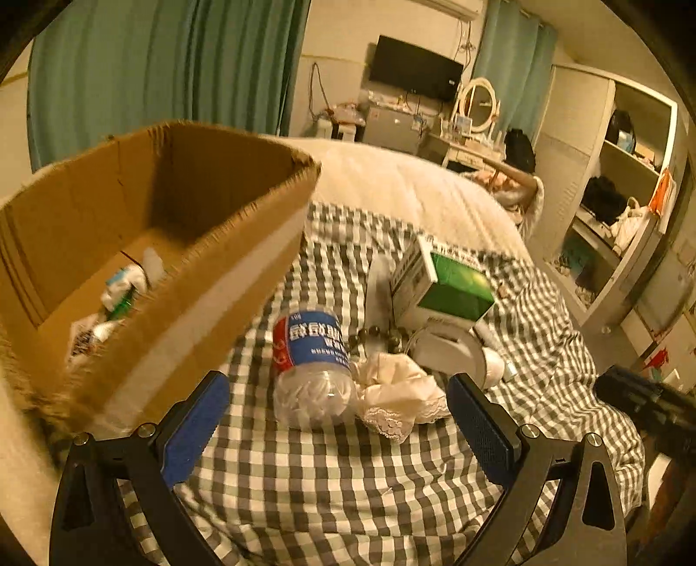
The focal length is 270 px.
So which is further, the checked cloth at (x=331, y=479) or the spot at (x=410, y=221)? Tell me briefly.
The spot at (x=410, y=221).
Is the spot at (x=309, y=68) further back in the scene than the spot at (x=524, y=300)?
Yes
the spot at (x=271, y=169) further from lens than the spot at (x=417, y=146)
No
distance camera the spot at (x=154, y=292)
Tell me briefly.
Depth: 90 mm.
